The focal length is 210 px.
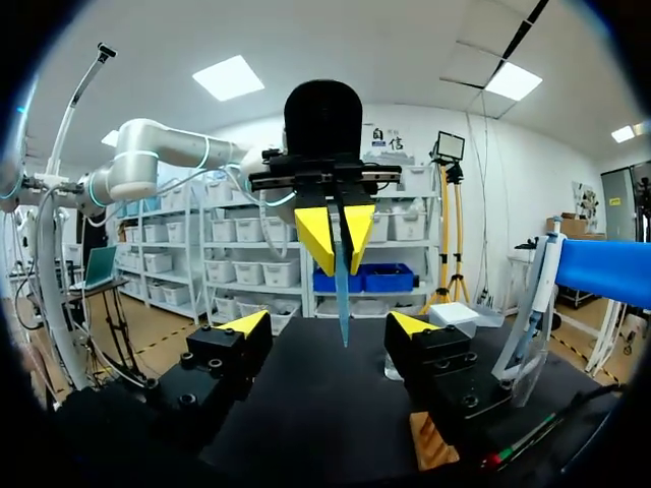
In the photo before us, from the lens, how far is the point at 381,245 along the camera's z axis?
1718mm

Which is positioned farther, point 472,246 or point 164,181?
point 164,181

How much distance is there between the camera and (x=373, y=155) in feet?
7.449

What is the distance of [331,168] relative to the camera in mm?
183

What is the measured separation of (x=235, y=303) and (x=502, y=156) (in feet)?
12.391

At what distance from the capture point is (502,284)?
204.4 cm

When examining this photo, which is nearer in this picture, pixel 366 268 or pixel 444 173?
pixel 444 173

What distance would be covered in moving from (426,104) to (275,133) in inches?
77.54

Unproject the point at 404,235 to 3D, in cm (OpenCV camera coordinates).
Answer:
(61.2, -1.4, 169.2)

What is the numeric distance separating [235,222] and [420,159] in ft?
7.032

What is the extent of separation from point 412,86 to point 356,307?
2.447 metres

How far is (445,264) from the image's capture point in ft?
5.081

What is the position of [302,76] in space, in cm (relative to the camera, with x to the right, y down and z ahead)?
(-27.9, -165.1, 175.0)

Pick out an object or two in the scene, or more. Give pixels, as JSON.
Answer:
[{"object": "test tube", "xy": [524, 349]}]

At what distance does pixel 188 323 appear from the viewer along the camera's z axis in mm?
1978

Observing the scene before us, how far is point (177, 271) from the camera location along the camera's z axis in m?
2.425

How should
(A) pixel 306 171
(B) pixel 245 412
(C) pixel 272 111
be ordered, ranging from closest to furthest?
(A) pixel 306 171 < (B) pixel 245 412 < (C) pixel 272 111

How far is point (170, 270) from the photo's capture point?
2.467 meters
